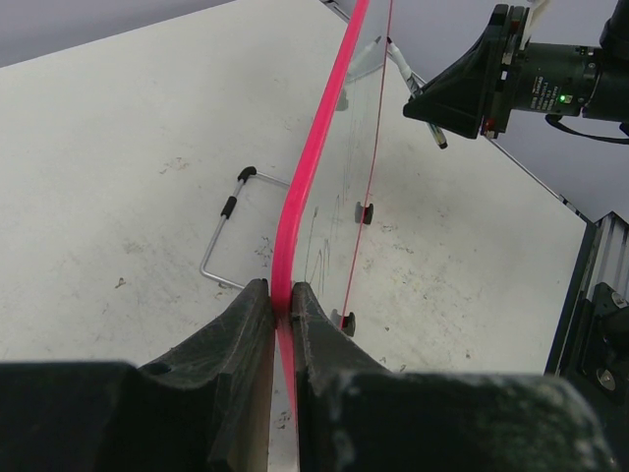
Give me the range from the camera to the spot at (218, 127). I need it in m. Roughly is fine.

0.53 m.

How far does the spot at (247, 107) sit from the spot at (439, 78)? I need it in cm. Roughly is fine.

Looks like 26 cm.

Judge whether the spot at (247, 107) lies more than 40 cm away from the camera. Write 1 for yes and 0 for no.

1

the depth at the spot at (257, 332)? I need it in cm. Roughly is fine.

10 cm.

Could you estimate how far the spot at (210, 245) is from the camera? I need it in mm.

About 438 mm.

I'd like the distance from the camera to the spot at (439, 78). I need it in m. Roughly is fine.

Looks like 0.43 m.

